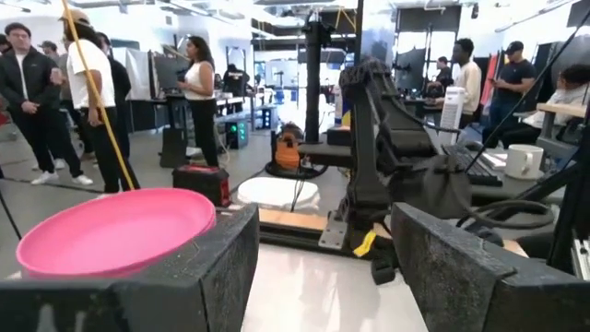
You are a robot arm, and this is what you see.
For the spot at pixel (72, 189) versus the spot at pixel (198, 246), the deeper object is the spot at pixel (72, 189).
For the spot at pixel (49, 120) versus the spot at pixel (422, 179), the deeper object is the spot at pixel (49, 120).
For the spot at pixel (543, 48) versus the spot at pixel (289, 39), the deeper object is the spot at pixel (289, 39).
The depth of the spot at pixel (297, 253) is 0.64 metres.
